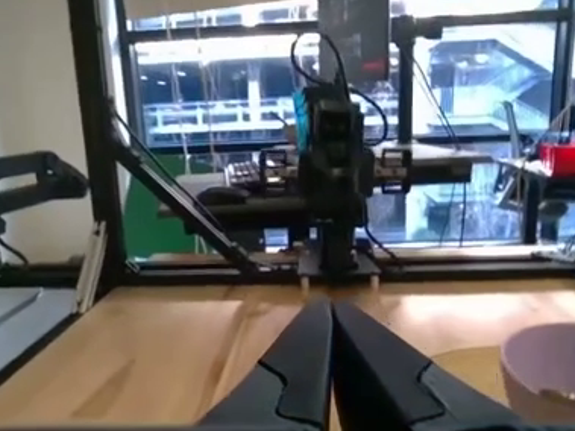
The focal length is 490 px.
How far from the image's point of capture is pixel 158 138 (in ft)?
11.774

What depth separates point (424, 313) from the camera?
25.11 inches

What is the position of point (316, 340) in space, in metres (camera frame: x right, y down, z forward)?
(0.005, 0.021, 0.082)

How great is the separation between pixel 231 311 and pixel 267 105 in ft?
9.586

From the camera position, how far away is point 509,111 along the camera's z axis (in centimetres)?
329.5

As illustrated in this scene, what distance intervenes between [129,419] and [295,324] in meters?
0.408

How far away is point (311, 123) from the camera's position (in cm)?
63.1

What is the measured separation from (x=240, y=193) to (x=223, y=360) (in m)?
0.604

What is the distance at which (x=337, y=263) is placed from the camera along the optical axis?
764 millimetres

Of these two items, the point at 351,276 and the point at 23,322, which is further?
the point at 351,276

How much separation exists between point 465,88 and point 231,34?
1670 millimetres

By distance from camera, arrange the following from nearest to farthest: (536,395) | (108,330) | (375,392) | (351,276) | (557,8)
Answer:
(375,392) → (536,395) → (108,330) → (351,276) → (557,8)

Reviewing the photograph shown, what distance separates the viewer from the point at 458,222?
340.8 centimetres

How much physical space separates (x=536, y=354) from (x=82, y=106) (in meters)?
0.658

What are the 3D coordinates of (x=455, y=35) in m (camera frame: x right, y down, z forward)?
(1.170, -1.247, 3.473)

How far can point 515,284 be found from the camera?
0.731 m

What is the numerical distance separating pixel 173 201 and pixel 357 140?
0.336 meters

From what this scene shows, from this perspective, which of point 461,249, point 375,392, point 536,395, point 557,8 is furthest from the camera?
point 557,8

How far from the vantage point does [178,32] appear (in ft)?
11.224

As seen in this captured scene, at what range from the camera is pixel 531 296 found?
2.237 feet

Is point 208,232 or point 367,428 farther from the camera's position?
point 208,232

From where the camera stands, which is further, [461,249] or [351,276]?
[461,249]

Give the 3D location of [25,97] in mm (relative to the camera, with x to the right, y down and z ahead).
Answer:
(-1706, -762, 3221)
